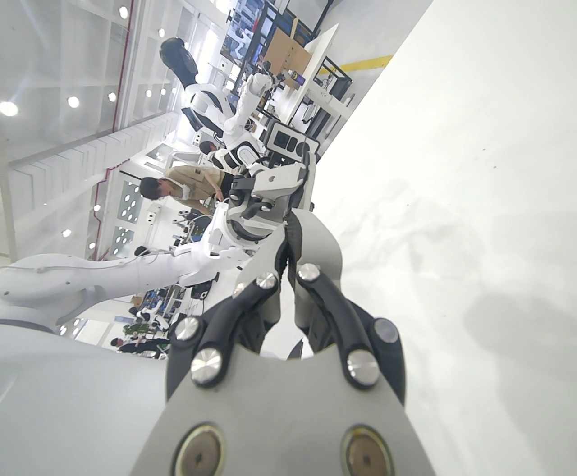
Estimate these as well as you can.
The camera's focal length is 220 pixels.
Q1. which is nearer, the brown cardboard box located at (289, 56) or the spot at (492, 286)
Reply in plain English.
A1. Going with the spot at (492, 286).

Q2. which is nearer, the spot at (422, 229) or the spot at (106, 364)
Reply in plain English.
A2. Going with the spot at (422, 229).

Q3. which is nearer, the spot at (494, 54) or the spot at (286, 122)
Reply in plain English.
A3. Going with the spot at (494, 54).

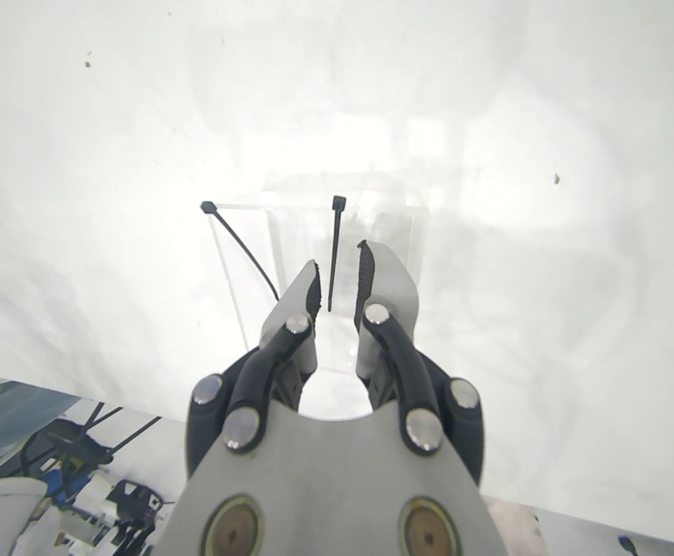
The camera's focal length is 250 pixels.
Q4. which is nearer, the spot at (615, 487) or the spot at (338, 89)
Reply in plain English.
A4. Going with the spot at (338, 89).

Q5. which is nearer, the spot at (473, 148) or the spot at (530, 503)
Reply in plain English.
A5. Going with the spot at (473, 148).

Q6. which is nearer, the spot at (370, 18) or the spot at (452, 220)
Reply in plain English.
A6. Going with the spot at (370, 18).

